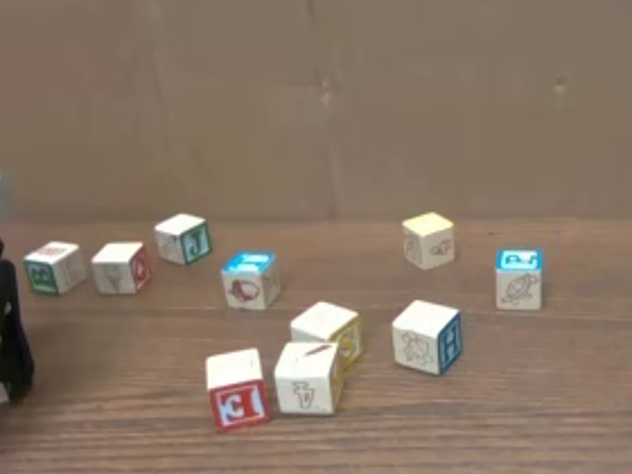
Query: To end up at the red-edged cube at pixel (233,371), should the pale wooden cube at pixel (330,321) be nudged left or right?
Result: left
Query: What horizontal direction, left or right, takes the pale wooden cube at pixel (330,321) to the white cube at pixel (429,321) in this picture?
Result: right
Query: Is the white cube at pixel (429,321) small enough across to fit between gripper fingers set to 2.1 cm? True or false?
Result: false
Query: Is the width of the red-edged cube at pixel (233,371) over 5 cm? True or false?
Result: false
